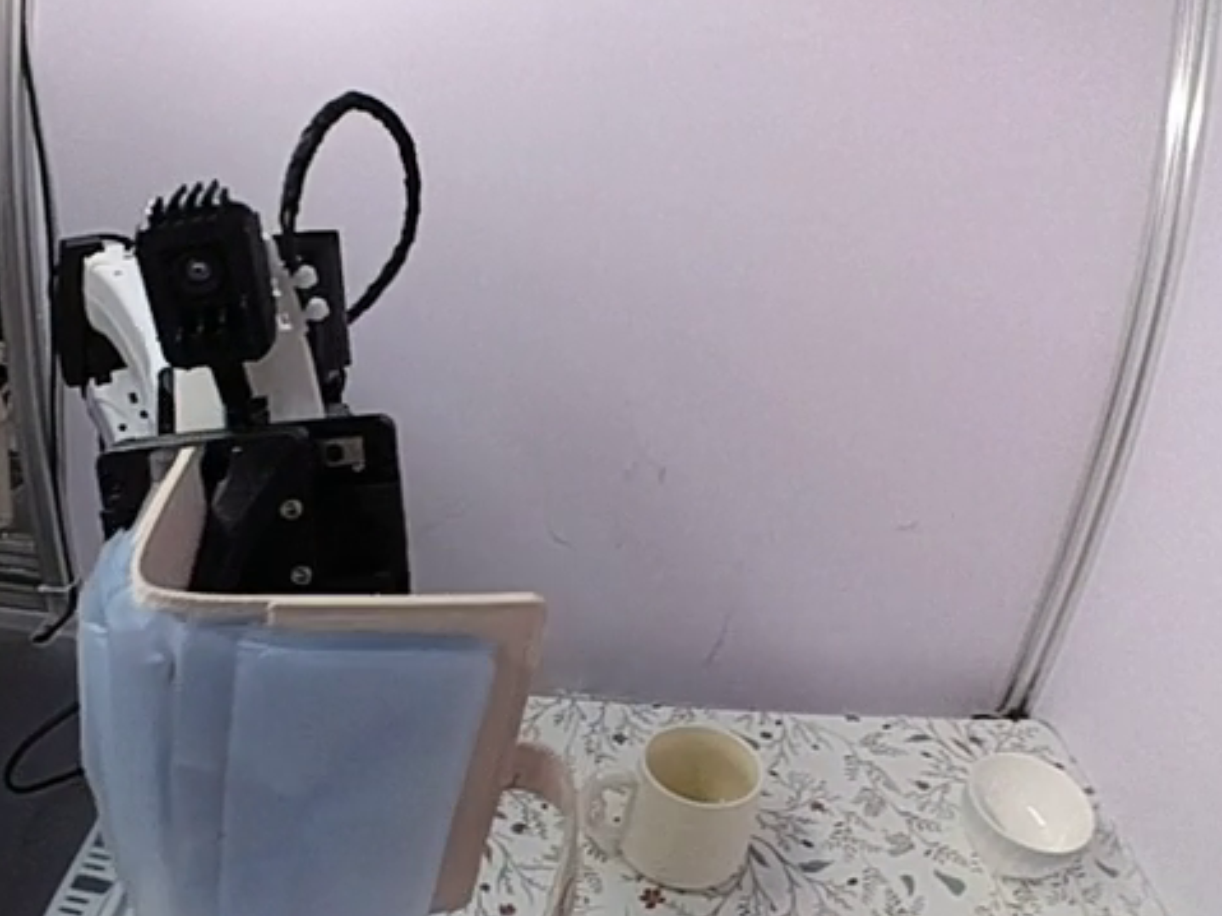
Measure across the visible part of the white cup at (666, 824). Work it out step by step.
Physical span ≈ 11.3 cm
Opposite edges: (653, 878), (690, 729)
Span in the image = √((690 - 653)² + (878 - 729)²) = 154 px
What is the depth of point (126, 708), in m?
0.153
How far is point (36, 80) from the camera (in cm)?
61.4
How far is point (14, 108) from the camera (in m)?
0.606
